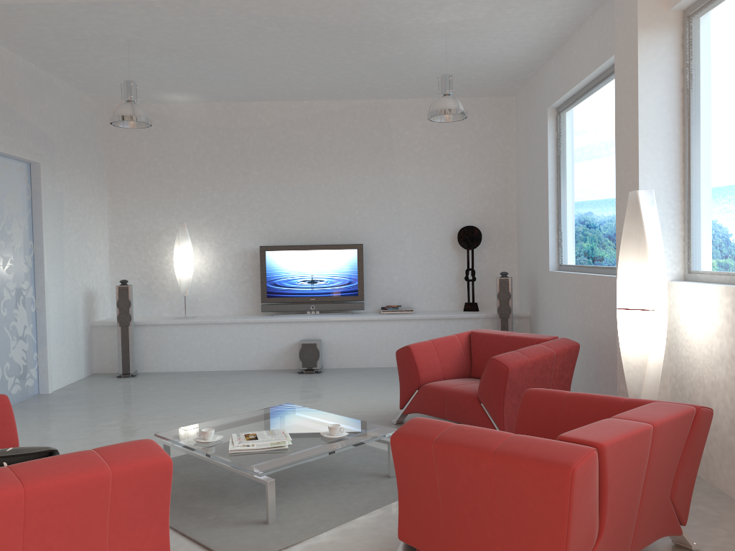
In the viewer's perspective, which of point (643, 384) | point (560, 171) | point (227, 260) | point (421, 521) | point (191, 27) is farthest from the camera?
point (227, 260)

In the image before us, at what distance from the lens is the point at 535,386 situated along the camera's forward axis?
4649 mm

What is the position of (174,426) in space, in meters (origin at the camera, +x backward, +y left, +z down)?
(-5.40, 1.63, 1.28)

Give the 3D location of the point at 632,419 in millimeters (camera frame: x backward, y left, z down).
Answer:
(-2570, -1071, 581)

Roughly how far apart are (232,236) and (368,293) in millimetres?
1990

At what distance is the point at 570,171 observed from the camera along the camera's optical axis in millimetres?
6691

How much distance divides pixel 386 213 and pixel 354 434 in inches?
194

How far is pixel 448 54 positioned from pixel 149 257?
15.5 feet

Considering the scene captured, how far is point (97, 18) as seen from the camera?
547 centimetres

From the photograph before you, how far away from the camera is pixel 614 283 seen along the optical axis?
525 centimetres

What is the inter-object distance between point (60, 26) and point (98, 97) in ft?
8.42

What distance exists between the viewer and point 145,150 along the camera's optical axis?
8.54m

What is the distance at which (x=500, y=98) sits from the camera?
28.0 feet

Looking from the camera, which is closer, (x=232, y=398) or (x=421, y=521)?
(x=421, y=521)

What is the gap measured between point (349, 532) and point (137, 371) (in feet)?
17.5

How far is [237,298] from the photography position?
28.2 feet

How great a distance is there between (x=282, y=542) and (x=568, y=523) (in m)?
1.54

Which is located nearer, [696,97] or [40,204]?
[696,97]

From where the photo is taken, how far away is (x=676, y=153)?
169 inches

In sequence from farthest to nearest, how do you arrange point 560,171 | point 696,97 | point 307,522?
point 560,171 → point 696,97 → point 307,522

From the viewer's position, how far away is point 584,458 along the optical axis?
2169mm

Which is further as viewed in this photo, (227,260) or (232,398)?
(227,260)

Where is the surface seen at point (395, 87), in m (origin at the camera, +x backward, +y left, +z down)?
(-7.95, -0.35, -2.34)
